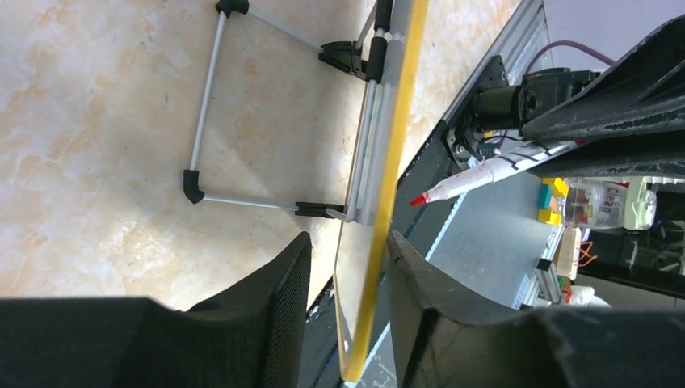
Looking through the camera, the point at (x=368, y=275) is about 5.2 inches away.
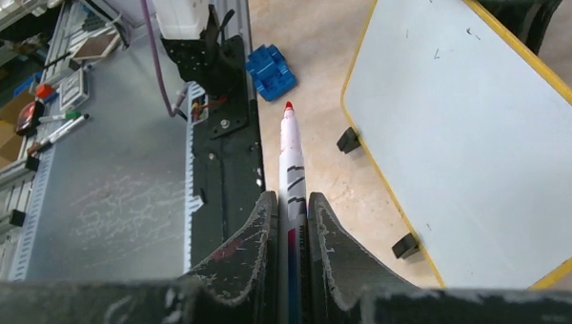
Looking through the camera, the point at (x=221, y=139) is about 24.9 inches away.
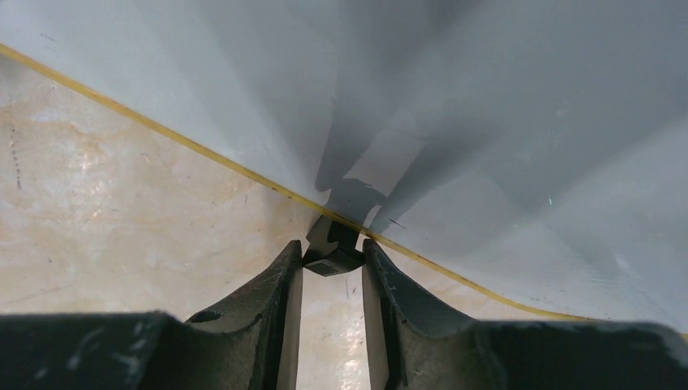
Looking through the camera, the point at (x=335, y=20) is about 5.1 inches away.
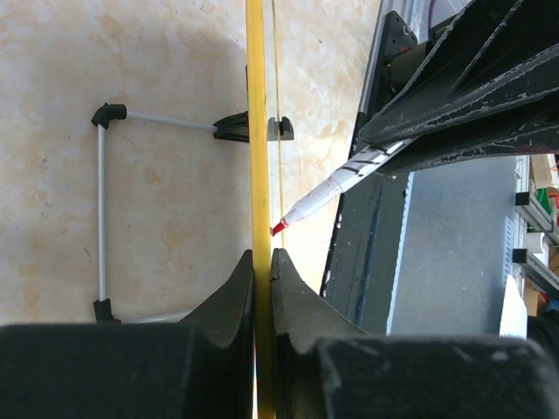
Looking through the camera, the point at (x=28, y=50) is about 9.2 inches away.
